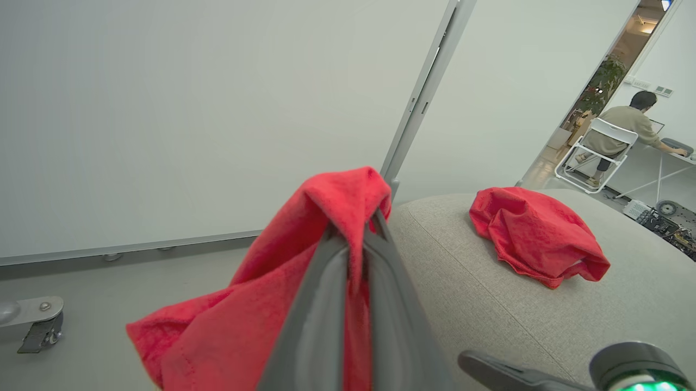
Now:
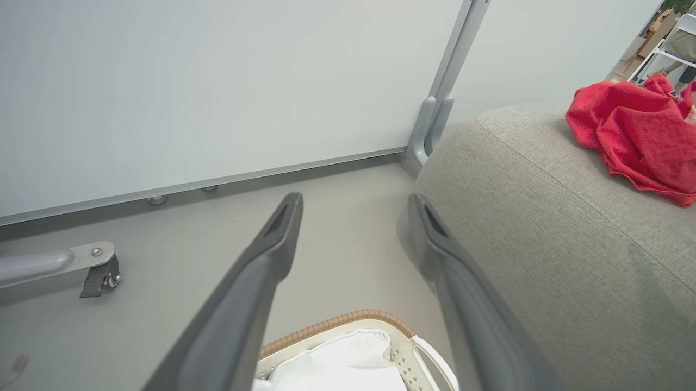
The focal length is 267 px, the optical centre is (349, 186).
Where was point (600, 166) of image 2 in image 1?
[492, 253]
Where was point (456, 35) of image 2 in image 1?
[398, 135]
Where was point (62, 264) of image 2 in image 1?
[7, 316]
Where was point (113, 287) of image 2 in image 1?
[52, 344]
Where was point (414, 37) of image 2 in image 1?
[363, 135]
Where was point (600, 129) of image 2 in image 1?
[490, 225]
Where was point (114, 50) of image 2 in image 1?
[108, 129]
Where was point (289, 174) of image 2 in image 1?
[246, 238]
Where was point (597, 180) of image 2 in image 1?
[488, 264]
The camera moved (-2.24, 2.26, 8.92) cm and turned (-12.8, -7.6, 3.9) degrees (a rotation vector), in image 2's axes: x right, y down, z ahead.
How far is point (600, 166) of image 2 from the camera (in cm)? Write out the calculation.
Match in image 1: (492, 253)
Lens distortion: too large to triangulate
Depth by eye ≈ 33.6 cm
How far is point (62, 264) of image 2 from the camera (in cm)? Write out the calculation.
Match in image 1: (7, 316)
Lens distortion: too large to triangulate
Depth by eye ≈ 37.6 cm
